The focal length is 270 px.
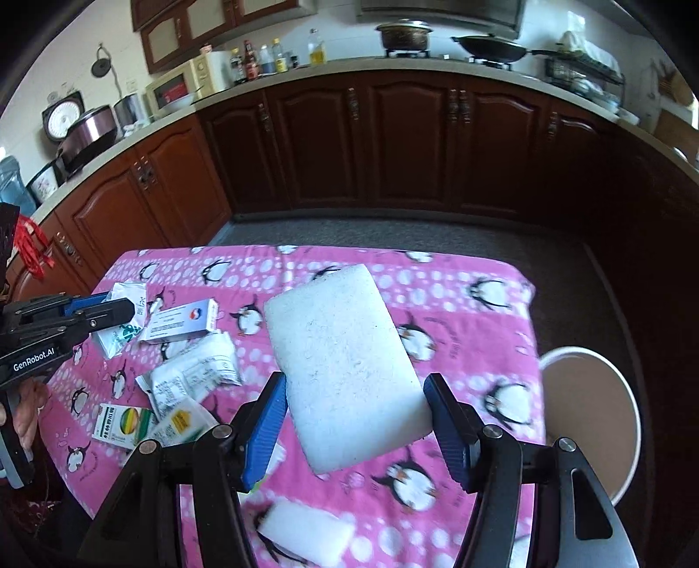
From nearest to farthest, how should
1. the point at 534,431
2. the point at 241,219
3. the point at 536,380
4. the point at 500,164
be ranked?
the point at 534,431 → the point at 536,380 → the point at 500,164 → the point at 241,219

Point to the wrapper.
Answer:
(119, 336)

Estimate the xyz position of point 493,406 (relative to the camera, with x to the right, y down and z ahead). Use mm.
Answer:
(127, 86, 208)

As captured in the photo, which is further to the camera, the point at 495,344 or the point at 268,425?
the point at 495,344

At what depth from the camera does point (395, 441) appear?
99 mm

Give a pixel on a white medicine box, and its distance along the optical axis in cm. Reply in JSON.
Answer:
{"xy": [183, 323], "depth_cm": 29.2}

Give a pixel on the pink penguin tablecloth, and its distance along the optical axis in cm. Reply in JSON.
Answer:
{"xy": [459, 271], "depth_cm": 31.5}

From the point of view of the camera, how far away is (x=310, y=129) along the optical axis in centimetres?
96.6

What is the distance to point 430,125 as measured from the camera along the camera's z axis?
86.3 centimetres

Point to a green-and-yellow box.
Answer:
(122, 426)

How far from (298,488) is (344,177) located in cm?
121.9

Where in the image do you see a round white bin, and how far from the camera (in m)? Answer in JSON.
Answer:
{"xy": [581, 351], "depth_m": 0.297}

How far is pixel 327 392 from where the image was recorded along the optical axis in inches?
4.28

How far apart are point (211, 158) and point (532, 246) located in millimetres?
1696

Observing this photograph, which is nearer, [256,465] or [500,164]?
[256,465]

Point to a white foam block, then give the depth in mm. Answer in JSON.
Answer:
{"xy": [344, 367], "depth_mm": 113}

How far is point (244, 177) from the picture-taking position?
3.918 ft

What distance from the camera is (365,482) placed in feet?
0.610

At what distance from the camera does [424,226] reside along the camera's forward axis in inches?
48.87

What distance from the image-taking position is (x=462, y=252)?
1.113 metres

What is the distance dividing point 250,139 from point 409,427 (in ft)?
4.424

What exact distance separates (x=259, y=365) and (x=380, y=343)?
0.190 meters

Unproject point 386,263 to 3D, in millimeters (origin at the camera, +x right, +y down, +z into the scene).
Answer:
(44, -60, 338)
